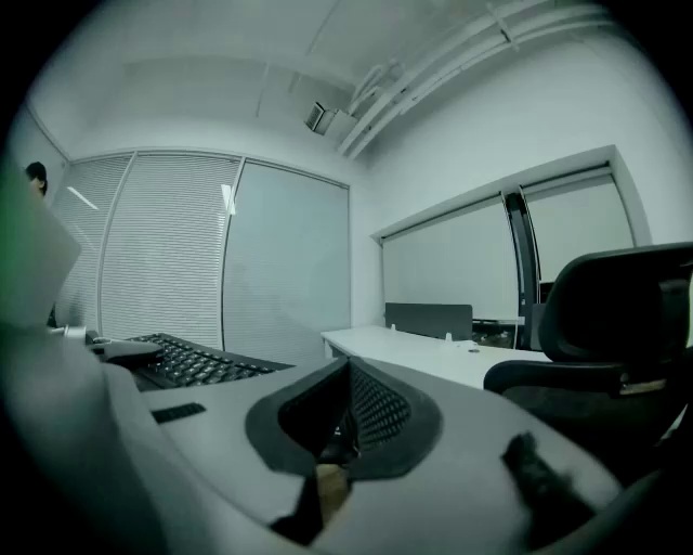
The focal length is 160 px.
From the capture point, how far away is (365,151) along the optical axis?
209.3 cm

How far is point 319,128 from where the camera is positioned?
167.0 cm

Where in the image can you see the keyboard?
(190, 363)

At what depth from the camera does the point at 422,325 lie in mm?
1191

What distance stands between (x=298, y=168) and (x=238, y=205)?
2.403 feet

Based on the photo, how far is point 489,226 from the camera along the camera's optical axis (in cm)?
94.9

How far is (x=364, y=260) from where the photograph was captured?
5.959 feet

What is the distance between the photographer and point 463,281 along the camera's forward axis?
111.4 centimetres

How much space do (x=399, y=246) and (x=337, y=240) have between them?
667mm

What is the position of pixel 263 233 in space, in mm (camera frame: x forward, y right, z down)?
(1328, -766, -377)

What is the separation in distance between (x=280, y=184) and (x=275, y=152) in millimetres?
419

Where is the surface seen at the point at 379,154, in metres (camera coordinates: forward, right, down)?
(1.906, 0.397, -1.650)

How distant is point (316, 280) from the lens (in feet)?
5.04

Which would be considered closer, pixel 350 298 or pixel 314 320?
pixel 314 320

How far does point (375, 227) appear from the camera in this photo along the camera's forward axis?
1.86 metres

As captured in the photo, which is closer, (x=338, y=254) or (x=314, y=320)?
(x=314, y=320)

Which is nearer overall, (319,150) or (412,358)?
(412,358)

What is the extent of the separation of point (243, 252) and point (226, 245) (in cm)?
14.9
